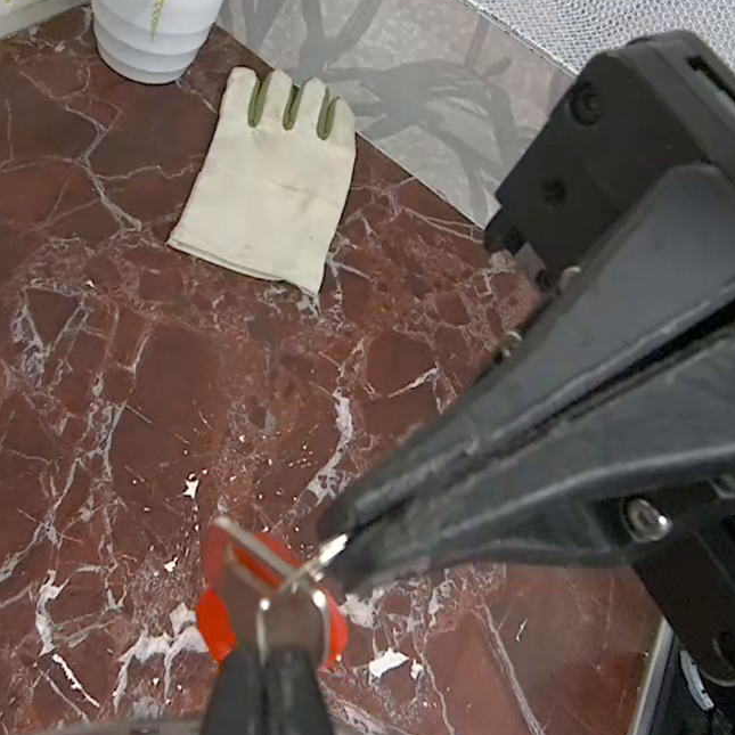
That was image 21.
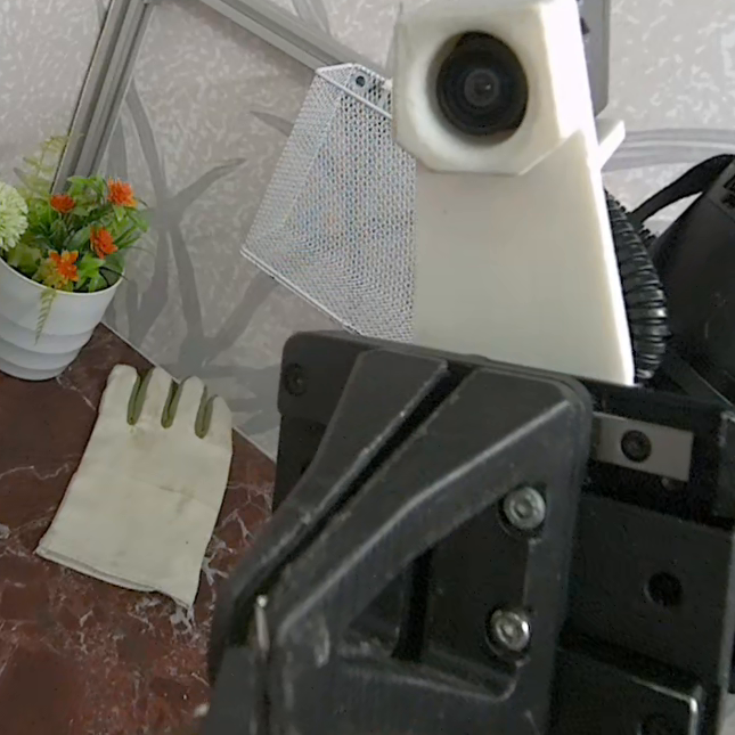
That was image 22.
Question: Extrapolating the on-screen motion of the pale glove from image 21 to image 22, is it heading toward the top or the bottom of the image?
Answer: The bottom

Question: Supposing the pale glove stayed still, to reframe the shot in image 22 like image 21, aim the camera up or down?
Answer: Down

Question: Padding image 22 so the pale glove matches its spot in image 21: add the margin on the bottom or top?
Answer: Bottom

